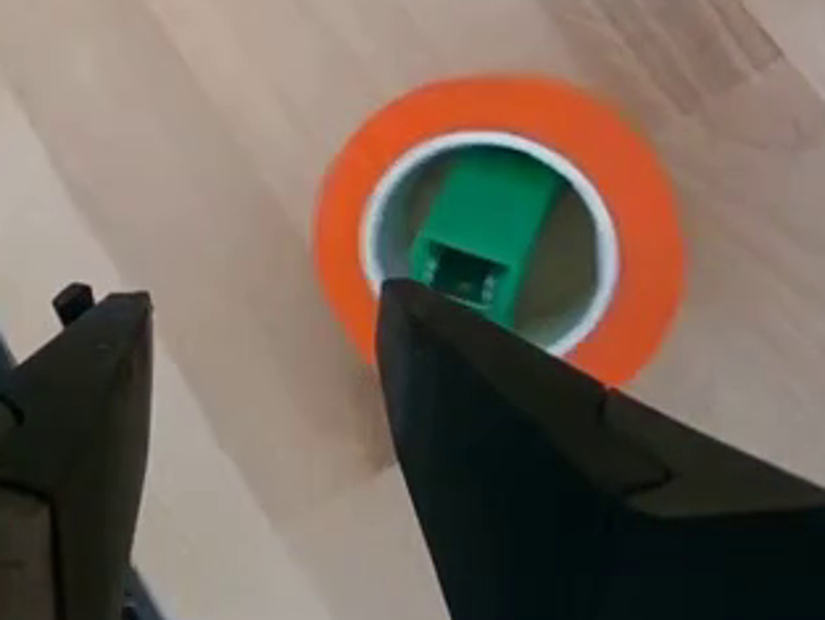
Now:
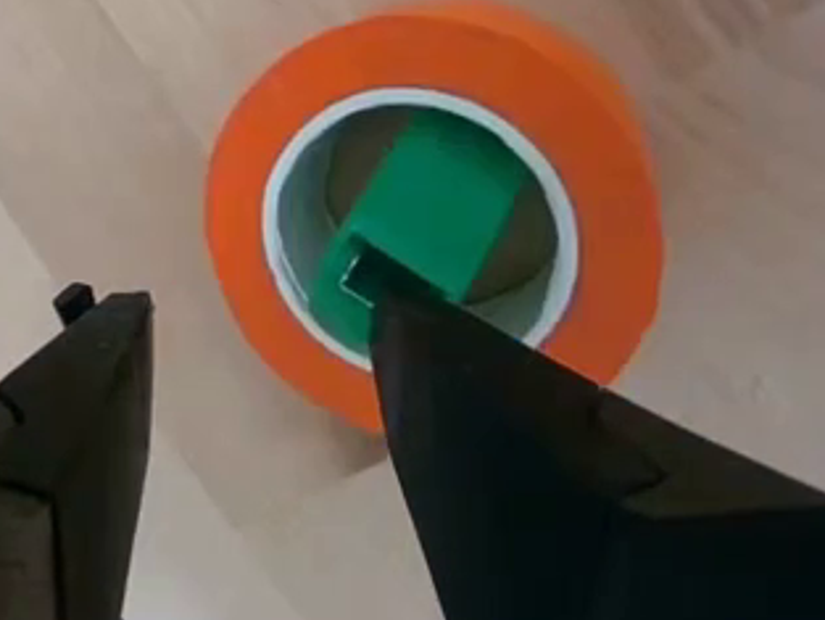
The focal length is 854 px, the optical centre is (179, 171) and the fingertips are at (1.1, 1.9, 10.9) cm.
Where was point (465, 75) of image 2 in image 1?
[519, 118]
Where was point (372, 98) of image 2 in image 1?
[449, 140]
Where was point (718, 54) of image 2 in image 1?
[672, 119]
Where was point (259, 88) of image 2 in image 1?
[358, 136]
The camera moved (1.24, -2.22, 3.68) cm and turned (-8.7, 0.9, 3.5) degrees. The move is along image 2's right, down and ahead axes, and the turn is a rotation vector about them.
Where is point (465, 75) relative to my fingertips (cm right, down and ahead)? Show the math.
Same point in image 1: (519, 118)
Lens distortion: small
Corrected for the turn = (519, 118) rotated by (8.7, -0.9, -3.5) degrees = (503, -34)
Disparity in y = -34 - 75 = -109 px
Pixels from centre = -34 - 171 = -205 px
Depth = (focal length * move down - pixels from centre * move ahead) / disparity = (854 * (-2.22) - (-205) * 3.68) / (-109) = (-1895.88 - (-754.4)) / (-109) = -1141.48 / (-109) = 10.5 cm
Right of the camera = (x - centre x) * depth / focal length = (465 - 179) * 10.5 / 854 = 3.5 cm
Down from the camera = (y - centre y) * depth / focal length = (75 - 171) * 10.5 / 854 = -1.2 cm
From the fingertips = (right, down, depth) - fingertips = (3.5, -1.2, 10.5) - (1.1, 1.9, 10.9) = (2.4, -3.1, -0.4) cm
Would closing now pinch that exact spot? no
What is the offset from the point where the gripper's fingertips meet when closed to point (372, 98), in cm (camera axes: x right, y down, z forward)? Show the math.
Same point in image 1: (449, 140)
Lens distortion: small
Corrected for the turn = (449, 140) rotated by (8.7, -0.9, -3.5) degrees = (433, -7)
Disparity in y = -7 - 98 = -105 px
Pixels from centre = -7 - 171 = -178 px
Depth = (focal length * move down - pixels from centre * move ahead) / disparity = (854 * (-2.22) - (-178) * 3.68) / (-105) = (-1895.88 - (-655.04)) / (-105) = -1240.84 / (-105) = 11.8 cm
Right of the camera = (x - centre x) * depth / focal length = (372 - 179) * 11.8 / 854 = 2.7 cm
Down from the camera = (y - centre y) * depth / focal length = (98 - 171) * 11.8 / 854 = -1.0 cm
From the fingertips = (right, down, depth) - fingertips = (2.7, -1.0, 11.8) - (1.1, 1.9, 10.9) = (1.6, -2.9, 0.9) cm
Would closing now pinch that exact spot? no
